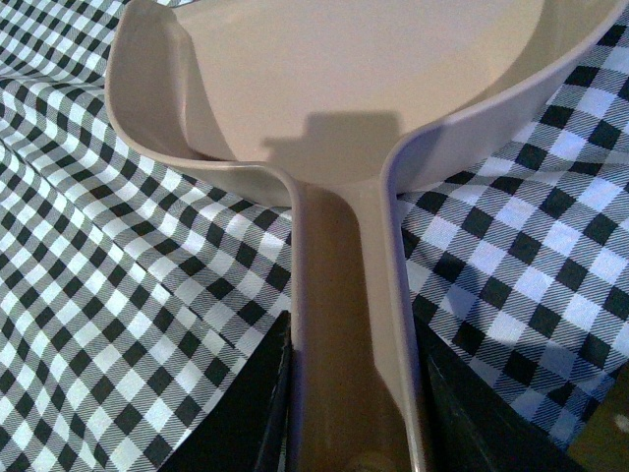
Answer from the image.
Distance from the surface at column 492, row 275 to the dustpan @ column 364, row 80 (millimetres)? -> 110
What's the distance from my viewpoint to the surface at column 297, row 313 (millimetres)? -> 92
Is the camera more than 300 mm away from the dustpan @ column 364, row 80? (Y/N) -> N
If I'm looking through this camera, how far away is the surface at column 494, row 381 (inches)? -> 5.8
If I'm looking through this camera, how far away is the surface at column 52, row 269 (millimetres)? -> 231
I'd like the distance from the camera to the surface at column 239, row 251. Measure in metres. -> 0.188
